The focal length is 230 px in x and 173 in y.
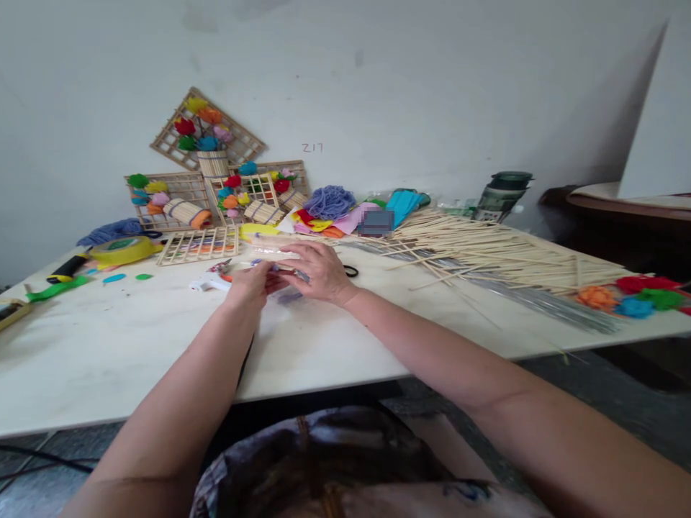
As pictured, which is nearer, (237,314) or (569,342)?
(237,314)

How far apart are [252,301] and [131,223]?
2.101 ft

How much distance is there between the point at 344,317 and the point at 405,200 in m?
0.553

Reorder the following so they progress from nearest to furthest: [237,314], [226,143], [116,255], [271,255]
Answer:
[237,314] → [271,255] → [116,255] → [226,143]

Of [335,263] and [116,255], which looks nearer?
[335,263]

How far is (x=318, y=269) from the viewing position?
30.6 cm

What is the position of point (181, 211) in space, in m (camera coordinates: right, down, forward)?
(-0.475, -0.184, 0.575)

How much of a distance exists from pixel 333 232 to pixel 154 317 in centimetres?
45.9

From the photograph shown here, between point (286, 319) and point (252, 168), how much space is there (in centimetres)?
56.0

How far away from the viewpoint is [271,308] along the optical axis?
357 millimetres

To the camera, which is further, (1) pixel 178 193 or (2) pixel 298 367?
(1) pixel 178 193

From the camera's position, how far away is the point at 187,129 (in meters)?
0.487

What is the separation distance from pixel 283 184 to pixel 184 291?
48.1 centimetres

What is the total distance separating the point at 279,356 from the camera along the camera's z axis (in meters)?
0.286

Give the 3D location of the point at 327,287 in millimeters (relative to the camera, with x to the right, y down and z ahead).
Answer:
(-26, 52, 312)

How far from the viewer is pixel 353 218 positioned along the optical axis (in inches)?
26.36

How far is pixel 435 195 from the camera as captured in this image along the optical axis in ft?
2.672

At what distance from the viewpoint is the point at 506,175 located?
2.036ft

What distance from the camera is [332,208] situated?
0.604 metres

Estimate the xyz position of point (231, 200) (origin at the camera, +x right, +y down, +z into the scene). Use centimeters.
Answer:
(-30.5, -20.8, 55.5)

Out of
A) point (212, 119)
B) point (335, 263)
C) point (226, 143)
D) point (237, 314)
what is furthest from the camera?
point (226, 143)

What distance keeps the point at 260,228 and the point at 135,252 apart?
1.059ft

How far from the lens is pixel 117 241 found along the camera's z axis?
0.477 m
